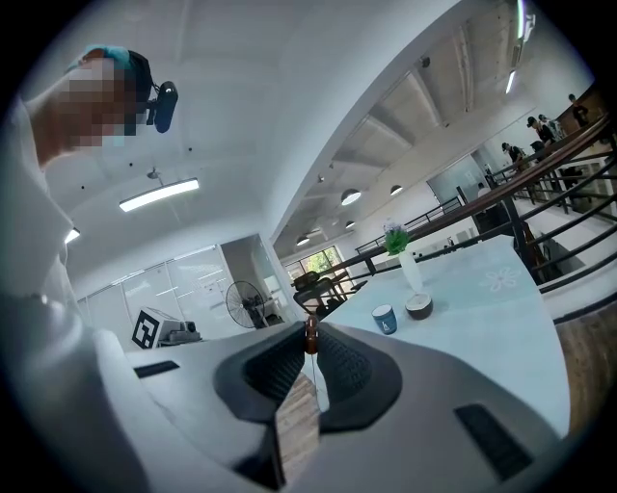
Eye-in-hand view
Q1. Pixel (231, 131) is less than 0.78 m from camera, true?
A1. No

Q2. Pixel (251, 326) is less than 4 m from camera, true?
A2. Yes

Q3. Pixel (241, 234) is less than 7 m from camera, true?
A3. Yes

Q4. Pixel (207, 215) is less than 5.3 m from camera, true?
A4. Yes

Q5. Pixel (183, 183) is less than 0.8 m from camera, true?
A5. No

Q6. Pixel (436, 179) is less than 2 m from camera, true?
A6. No

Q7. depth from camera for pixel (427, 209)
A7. 4.63 m

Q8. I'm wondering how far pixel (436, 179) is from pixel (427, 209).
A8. 1.20 m

